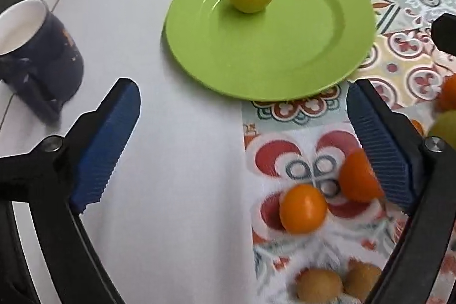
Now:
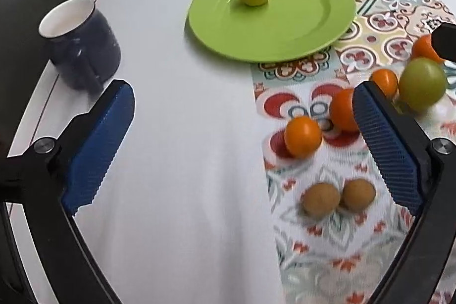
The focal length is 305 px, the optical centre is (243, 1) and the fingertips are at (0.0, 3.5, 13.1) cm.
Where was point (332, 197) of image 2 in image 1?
[332, 286]
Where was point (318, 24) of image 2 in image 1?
[328, 44]
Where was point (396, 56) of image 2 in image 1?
[420, 94]
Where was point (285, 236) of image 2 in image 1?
out of view
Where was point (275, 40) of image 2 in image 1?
[273, 66]
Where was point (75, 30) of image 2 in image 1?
[23, 47]
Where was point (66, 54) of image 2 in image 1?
[13, 76]
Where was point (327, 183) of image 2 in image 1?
[327, 269]
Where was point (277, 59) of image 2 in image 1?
[276, 97]
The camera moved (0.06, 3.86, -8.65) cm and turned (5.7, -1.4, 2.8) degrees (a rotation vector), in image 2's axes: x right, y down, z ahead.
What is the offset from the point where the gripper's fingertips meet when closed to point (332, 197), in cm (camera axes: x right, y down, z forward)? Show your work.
Same point in image 1: (332, 286)
Lens distortion: too large to triangulate
Depth ~ 18.2 cm
Right of the camera ~ 6.5 cm
Down from the camera ~ 14.3 cm
From the fingertips = (right, down, depth) - fingertips = (6.5, 14.3, 18.2) - (0.0, 3.5, 13.1) = (6.5, 10.8, 5.1) cm
Would the fingertips close on that exact spot? no
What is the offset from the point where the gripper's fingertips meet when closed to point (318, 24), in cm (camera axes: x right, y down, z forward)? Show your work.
Same point in image 1: (328, 44)
Lens distortion: small
With the camera's turn undone = (328, 44) rotated by (-5.7, 1.4, -2.8) degrees = (341, 71)
Shift in y = 71 - 24 = 47 px
Pixels from centre = 71 - 1 = 70 px
Depth = (focal length * move down - pixels from centre * move ahead) / shift = (305 * 3.86 - 70 * (-8.65)) / 47 = (1177.3 - (-605.5)) / 47 = 1782.8 / 47 = 37.9 cm
Right of the camera ~ 9.5 cm
Down from the camera ~ 2.9 cm
From the fingertips = (right, down, depth) - fingertips = (9.5, 2.9, 37.9) - (0.0, 3.5, 13.1) = (9.5, -0.6, 24.8) cm
Would the fingertips close on that exact spot? no
